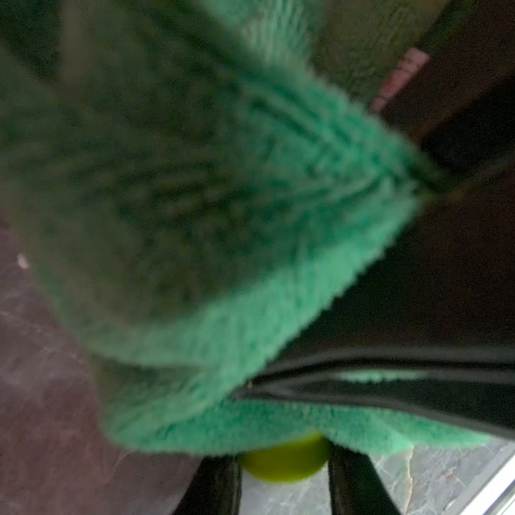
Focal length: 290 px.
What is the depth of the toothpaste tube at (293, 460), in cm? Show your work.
Physical span ≈ 2.1 cm
Edge pixels: (249, 473), (330, 451)
Apparent span = √((330 − 249)² + (473 − 451)²) = 84 px
Depth = focal length × physical span / apparent span = 290 × 2.1 / 84 = 7.2 cm
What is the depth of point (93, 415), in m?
0.09
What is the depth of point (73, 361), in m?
0.08
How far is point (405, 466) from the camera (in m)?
0.12
